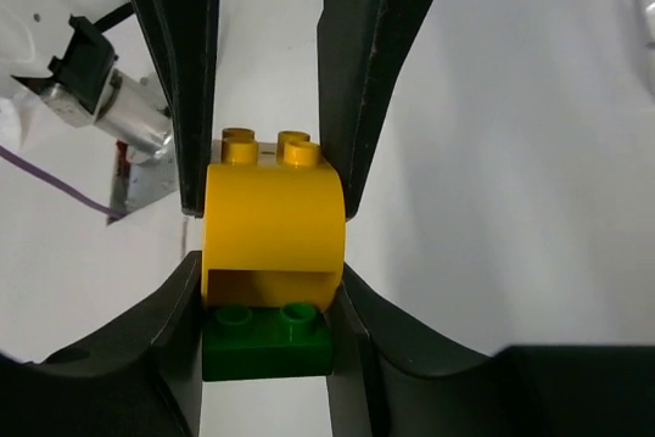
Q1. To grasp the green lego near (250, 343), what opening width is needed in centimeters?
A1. I'd put it at 1.6 cm.

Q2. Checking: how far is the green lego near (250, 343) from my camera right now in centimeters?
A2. I'd estimate 10.9 cm.

